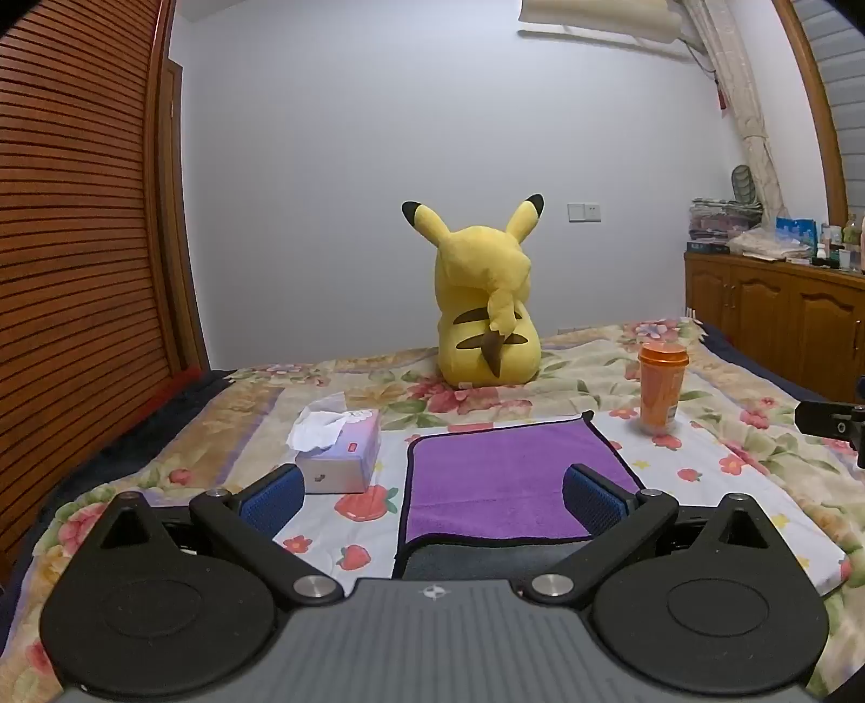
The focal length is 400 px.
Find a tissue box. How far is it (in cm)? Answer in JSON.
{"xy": [344, 467], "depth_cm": 49.1}
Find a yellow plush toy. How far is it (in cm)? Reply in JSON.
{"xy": [487, 338], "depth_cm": 82.3}
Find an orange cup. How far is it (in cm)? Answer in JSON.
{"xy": [662, 362], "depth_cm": 52.1}
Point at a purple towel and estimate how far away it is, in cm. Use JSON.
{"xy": [487, 484], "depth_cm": 49.2}
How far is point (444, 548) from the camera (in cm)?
33.8
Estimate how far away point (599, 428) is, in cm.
61.1
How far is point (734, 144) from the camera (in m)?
1.488
